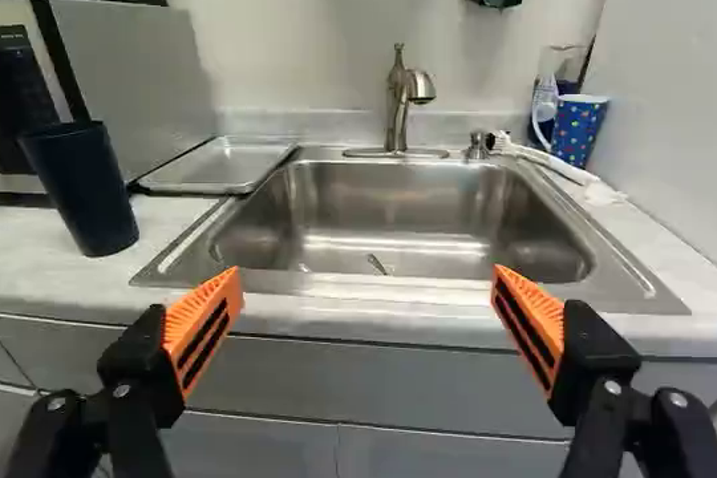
[request] Need the dark blue cup at 80,189's length. (Unit: cm) Return JSON.
[reply] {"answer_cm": 18.2}
[request] Which is closer: the microwave, the dotted blue cup at 578,129? Return JSON.
[reply] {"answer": "microwave"}
